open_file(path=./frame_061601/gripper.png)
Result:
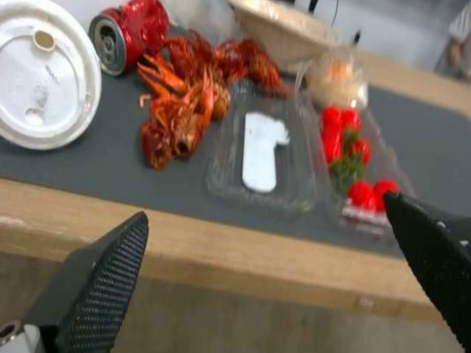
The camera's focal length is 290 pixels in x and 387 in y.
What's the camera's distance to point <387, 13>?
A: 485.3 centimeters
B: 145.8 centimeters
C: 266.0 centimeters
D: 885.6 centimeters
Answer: C: 266.0 centimeters
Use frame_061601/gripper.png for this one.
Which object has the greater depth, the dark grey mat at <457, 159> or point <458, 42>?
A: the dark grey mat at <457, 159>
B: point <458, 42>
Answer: B: point <458, 42>
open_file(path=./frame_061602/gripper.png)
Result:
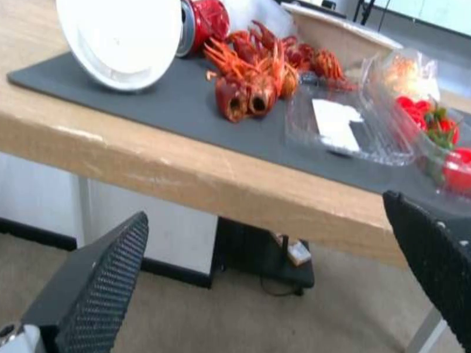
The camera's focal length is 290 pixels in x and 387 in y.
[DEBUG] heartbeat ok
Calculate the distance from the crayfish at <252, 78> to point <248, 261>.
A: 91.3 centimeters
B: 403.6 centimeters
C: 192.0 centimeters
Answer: A: 91.3 centimeters
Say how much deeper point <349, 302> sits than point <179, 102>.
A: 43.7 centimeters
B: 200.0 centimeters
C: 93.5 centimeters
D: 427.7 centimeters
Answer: C: 93.5 centimeters
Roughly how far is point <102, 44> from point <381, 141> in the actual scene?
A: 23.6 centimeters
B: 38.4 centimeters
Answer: A: 23.6 centimeters
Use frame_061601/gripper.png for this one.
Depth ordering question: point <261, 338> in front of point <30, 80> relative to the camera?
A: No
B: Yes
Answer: A: No
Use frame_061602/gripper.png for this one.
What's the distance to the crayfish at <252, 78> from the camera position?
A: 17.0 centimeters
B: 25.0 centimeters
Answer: B: 25.0 centimeters
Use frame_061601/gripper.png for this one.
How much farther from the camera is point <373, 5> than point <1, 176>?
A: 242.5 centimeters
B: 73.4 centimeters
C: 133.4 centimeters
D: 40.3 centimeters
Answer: A: 242.5 centimeters
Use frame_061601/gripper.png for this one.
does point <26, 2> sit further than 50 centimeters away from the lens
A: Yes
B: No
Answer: B: No
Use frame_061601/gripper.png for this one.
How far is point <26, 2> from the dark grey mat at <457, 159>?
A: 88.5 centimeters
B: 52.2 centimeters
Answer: B: 52.2 centimeters
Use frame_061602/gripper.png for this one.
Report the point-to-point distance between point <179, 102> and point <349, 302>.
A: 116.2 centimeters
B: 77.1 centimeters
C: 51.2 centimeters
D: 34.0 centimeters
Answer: A: 116.2 centimeters
